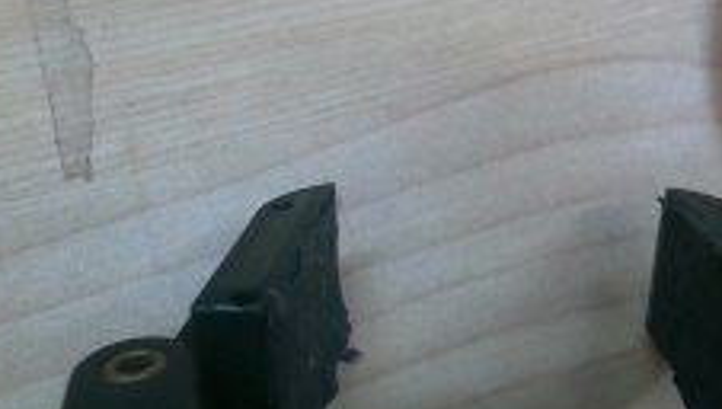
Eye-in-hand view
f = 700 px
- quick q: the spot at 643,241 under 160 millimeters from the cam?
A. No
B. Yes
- B
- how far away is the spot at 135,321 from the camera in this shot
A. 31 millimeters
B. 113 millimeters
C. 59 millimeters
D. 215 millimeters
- B
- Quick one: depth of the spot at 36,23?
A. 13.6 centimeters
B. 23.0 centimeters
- A
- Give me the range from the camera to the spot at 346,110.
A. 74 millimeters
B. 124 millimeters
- B
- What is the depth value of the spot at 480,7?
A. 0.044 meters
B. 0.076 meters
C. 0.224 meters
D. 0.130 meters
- D
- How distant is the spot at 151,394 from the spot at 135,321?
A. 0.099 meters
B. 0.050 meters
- B
